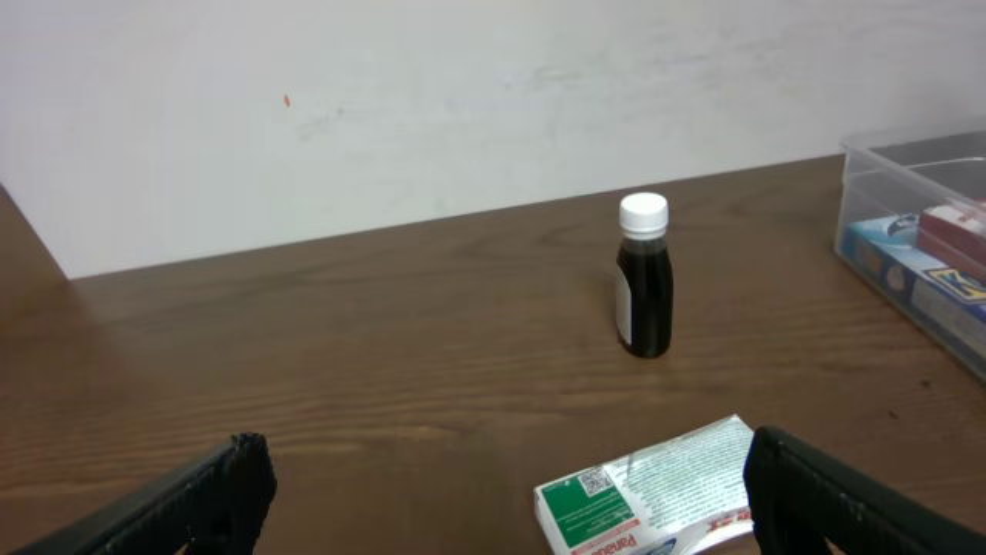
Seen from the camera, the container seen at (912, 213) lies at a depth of 33.3cm.
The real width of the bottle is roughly 3.5cm.
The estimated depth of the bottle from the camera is 32.9cm.
